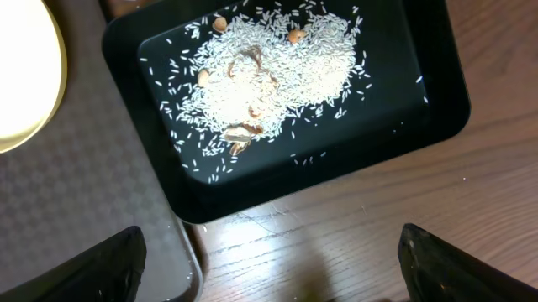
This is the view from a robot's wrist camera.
### sideways and vertical correction to aim the gripper at the smooth round pale yellow plate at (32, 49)? Tell me briefly.
The move is 221mm left and 51mm up.

### With a tolerance of 50mm, is the gripper pointed at the black tray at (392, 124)? Return a boolean.
False

### how far is the black tray in front of gripper along the direction its pointing
Tell me briefly.
The black tray: 181mm.

